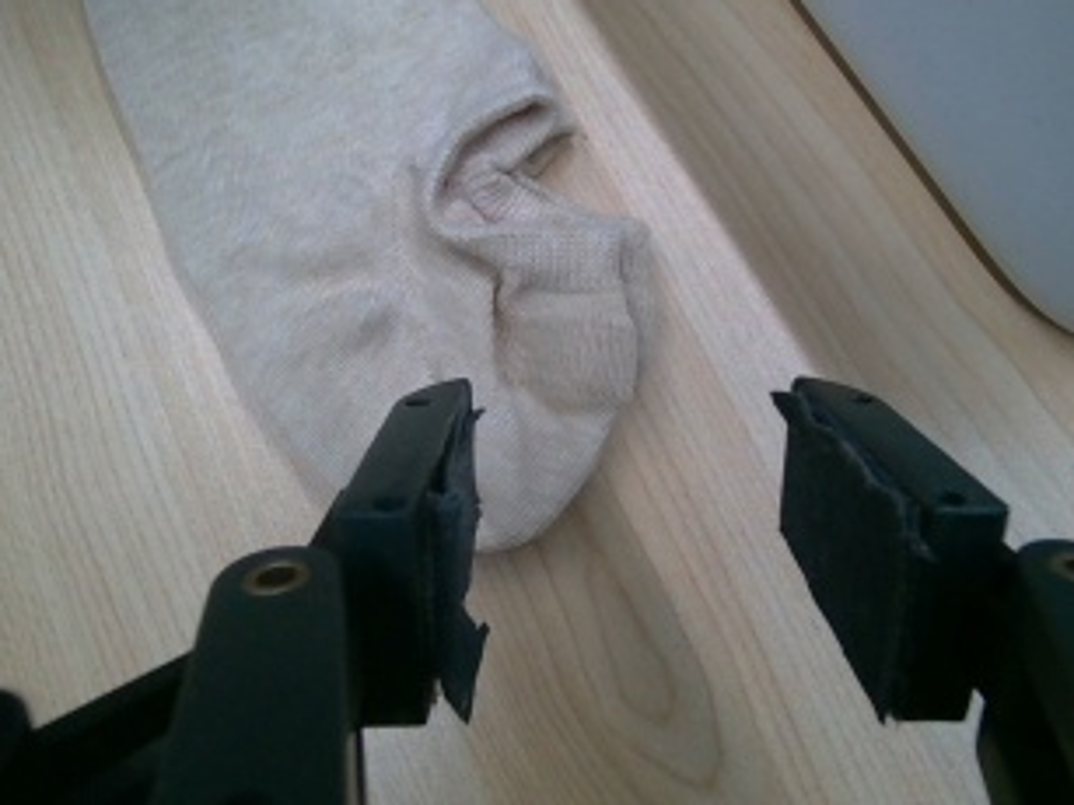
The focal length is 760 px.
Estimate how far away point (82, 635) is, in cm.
14.2
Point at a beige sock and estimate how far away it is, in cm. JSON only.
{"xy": [348, 120], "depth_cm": 17.1}
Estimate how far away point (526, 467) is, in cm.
14.8
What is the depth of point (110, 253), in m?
0.162
